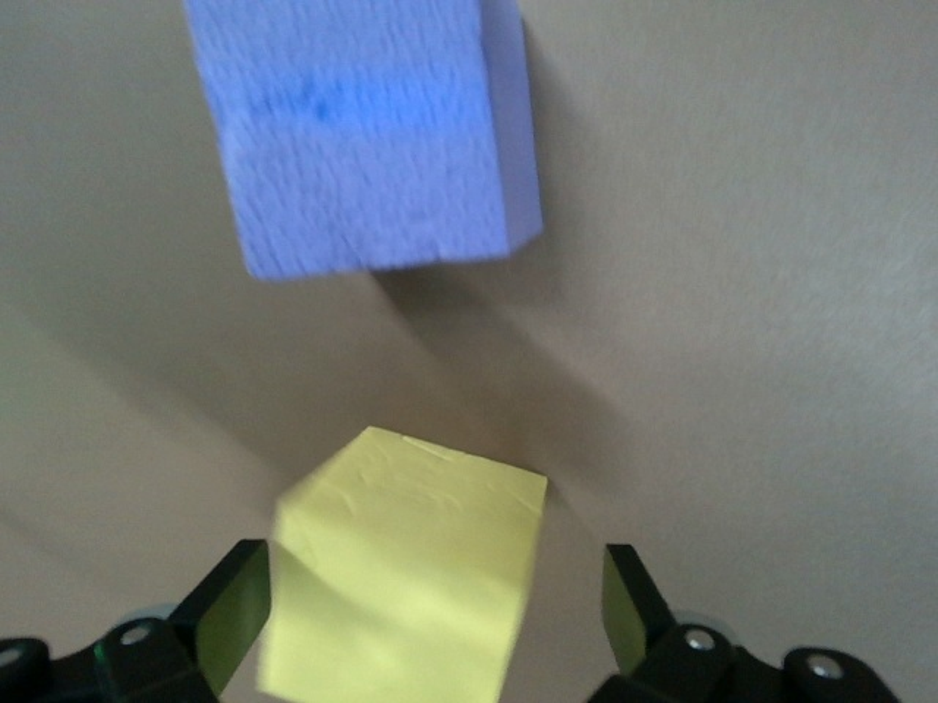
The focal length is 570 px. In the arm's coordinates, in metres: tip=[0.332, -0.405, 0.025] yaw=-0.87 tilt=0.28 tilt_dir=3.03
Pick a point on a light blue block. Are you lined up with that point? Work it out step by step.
Light blue block: at (375, 132)
Going straight down, the gripper lands at: (438, 572)
Gap right in the picture ≈ 0.000 m
Gap up in the picture ≈ 0.116 m
Picture right, in the arm's axes = (cos(yaw), sin(yaw)) = (cos(-0.87), sin(-0.87)) = (0.645, -0.764)
Picture up, in the arm's axes = (-sin(yaw), cos(yaw)) = (0.764, 0.645)
Move = gap right * picture right + gap up * picture up = 0.000 * (0.645, -0.764) + 0.116 * (0.764, 0.645) = (0.089, 0.075) m
New position = tip + move = (0.332, -0.405) + (0.089, 0.075) = (0.421, -0.330) m
Length of the move = sqrt(0.089^2 + 0.075^2) = 0.116 m
Lined up (within 0.02 m)? 0.116 >= 0.02, so no
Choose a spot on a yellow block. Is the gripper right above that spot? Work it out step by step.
Yellow block: at (405, 545)
Going straight down, the gripper lands at: (438, 572)
Gap right in the picture ≈ -0.002 m
Gap up in the picture ≈ 0.023 m
Picture right, in the arm's axes = (cos(yaw), sin(yaw)) = (cos(-0.87), sin(-0.87)) = (0.645, -0.764)
Picture up, in the arm's axes = (-sin(yaw), cos(yaw)) = (0.764, 0.645)
Move = gap right * picture right + gap up * picture up = -0.002 * (0.645, -0.764) + 0.023 * (0.764, 0.645) = (0.016, 0.016) m
New position = tip + move = (0.332, -0.405) + (0.016, 0.016) = (0.348, -0.389) m
Length of the move = sqrt(0.016^2 + 0.016^2) = 0.023 m
Lined up (within 0.02 m)? 0.023 >= 0.02, so no
